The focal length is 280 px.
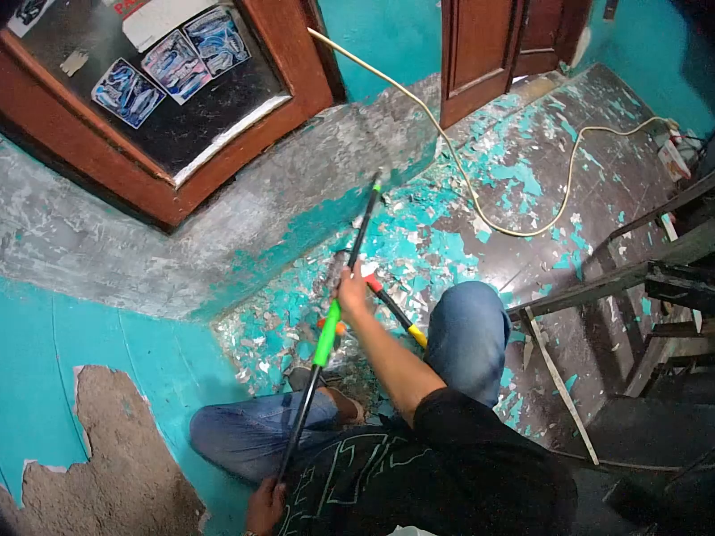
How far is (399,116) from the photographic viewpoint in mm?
631

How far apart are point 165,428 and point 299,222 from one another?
64.7 cm

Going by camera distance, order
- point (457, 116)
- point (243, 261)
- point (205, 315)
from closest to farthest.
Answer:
point (243, 261), point (205, 315), point (457, 116)

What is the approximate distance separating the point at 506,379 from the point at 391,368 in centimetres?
54.4

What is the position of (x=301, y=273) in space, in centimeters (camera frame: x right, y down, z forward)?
(-19.1, 1.7, 92.5)

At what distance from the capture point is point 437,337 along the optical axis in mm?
401

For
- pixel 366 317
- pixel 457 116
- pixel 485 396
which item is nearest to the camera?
pixel 485 396

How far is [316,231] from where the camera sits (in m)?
0.871

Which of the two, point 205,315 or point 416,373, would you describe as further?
point 205,315

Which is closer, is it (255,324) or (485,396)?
(485,396)

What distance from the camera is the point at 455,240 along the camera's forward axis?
87.9cm

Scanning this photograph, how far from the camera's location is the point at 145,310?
57.8 centimetres

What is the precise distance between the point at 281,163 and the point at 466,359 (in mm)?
506

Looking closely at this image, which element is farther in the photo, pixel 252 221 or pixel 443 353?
pixel 252 221

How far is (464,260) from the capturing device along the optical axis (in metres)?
0.851

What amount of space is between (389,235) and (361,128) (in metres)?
0.397

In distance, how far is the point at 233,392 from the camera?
746 mm

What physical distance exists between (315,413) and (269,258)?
47.9cm

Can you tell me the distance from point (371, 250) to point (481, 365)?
60.7cm

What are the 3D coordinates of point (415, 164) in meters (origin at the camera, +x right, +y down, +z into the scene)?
(0.205, -0.357, 0.895)

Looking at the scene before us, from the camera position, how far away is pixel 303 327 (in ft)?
2.851

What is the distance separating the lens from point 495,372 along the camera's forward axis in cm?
36.4

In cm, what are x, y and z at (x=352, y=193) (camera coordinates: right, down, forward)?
(-1.4, -22.6, 81.9)
